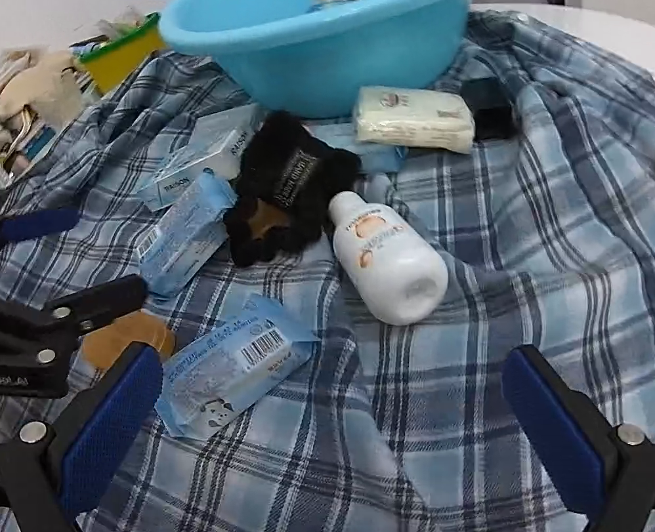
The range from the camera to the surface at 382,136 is 23.4cm.
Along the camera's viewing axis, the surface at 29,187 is 39.5cm out.
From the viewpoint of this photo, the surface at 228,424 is 18.7cm away.
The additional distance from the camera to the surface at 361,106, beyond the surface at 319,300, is 4.2cm.
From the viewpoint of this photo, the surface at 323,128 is 28.0cm away.
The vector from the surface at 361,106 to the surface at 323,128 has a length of 4.7cm.
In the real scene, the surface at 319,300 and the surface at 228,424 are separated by 7.8cm, point to point.
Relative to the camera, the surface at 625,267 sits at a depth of 16.2cm.
